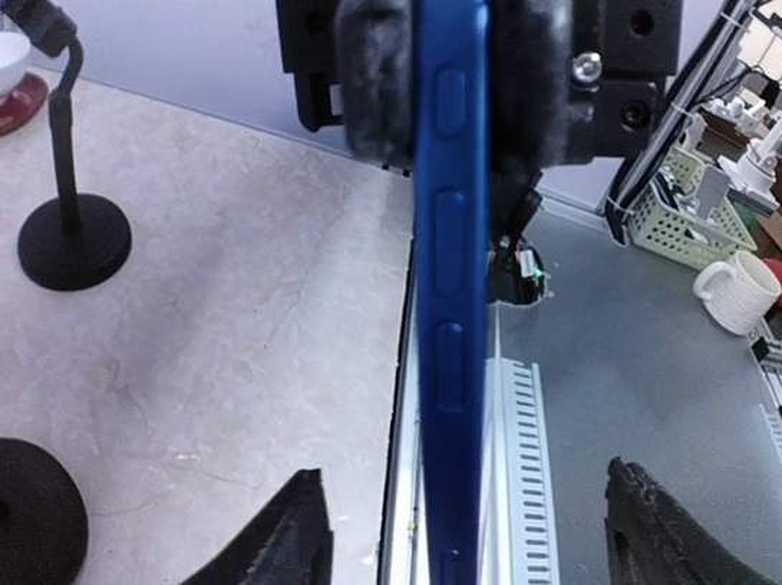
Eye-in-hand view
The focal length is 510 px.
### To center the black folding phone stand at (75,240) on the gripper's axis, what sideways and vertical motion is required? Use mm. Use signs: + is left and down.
(332, 65)

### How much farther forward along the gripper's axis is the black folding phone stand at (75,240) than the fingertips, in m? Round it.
0.25

